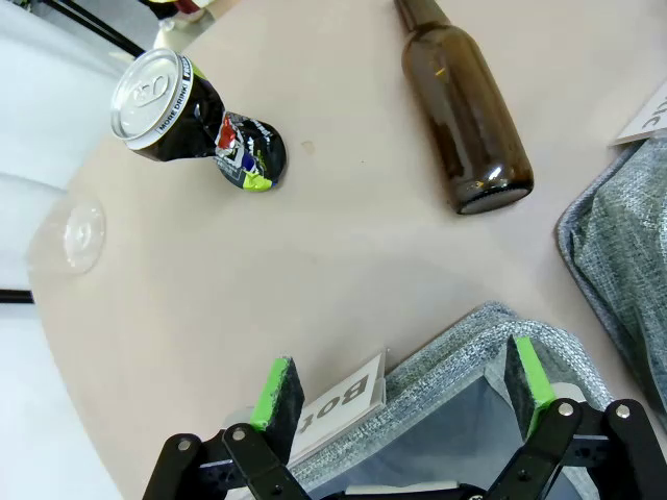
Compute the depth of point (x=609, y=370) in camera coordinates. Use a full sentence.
Measured from the camera, point (x=609, y=370) is 19.8 cm away.
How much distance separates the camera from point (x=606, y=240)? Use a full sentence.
Point (x=606, y=240) has a depth from the camera of 17.1 cm.
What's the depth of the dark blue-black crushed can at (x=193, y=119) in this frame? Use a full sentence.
The depth at the dark blue-black crushed can at (x=193, y=119) is 17.4 cm.
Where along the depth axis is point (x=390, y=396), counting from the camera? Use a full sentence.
The distance from the camera to point (x=390, y=396) is 18.0 cm.
